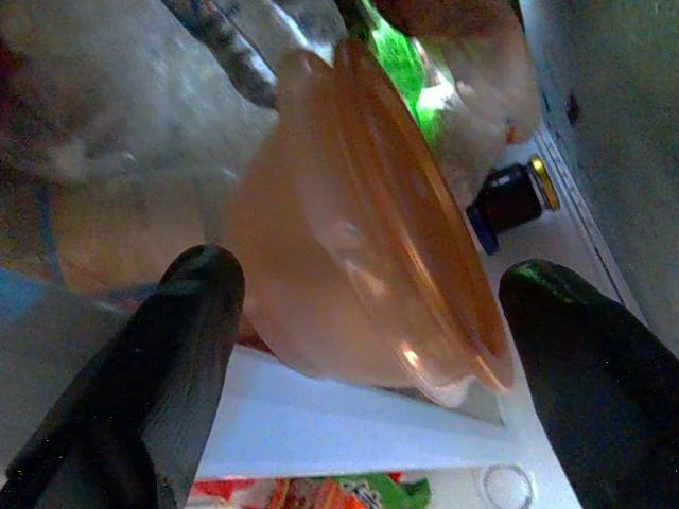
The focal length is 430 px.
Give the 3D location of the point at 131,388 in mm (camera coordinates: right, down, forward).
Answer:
(-30, 19, 59)

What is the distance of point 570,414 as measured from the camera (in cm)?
7.6

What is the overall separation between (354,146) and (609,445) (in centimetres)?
7.7

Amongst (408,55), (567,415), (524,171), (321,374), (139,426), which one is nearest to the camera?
(139,426)

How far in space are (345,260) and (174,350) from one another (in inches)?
2.10

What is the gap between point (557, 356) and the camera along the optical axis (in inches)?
3.13

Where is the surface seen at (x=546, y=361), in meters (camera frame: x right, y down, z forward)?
(0.040, 0.021, 0.084)

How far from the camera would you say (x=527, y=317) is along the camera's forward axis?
91mm

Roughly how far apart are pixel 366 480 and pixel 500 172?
0.38 metres

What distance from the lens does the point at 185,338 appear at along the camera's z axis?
0.217 feet

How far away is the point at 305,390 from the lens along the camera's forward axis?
0.473ft

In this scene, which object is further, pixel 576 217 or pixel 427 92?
pixel 576 217

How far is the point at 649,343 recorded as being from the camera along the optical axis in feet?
0.22

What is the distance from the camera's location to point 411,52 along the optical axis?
398 millimetres

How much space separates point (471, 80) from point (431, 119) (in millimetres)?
50

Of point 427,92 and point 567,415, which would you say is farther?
point 427,92

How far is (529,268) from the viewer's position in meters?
0.10
